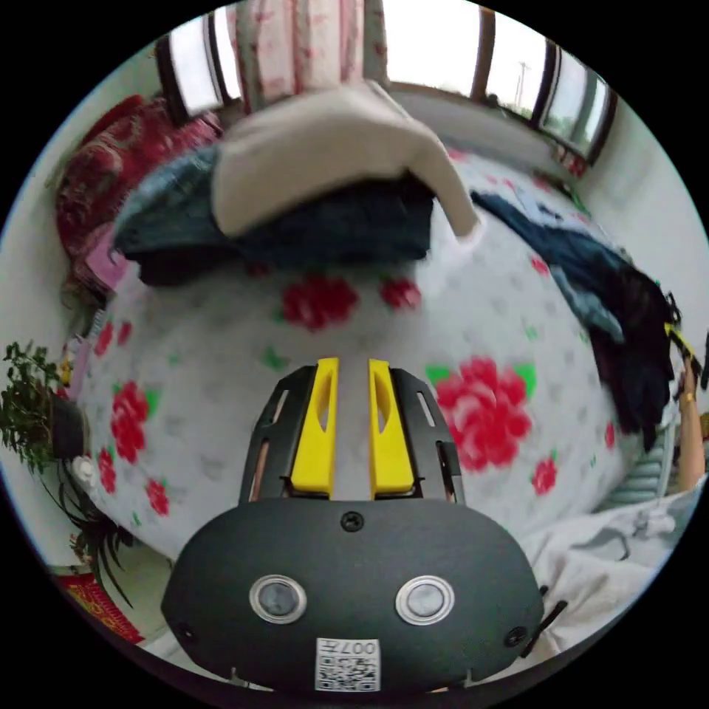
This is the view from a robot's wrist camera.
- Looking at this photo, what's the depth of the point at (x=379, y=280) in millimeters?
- Approximately 402 mm.
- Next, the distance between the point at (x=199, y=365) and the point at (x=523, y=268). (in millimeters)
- Approximately 822 mm.
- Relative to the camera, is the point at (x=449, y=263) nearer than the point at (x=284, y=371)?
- No.
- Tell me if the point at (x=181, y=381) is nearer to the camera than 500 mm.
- Yes.
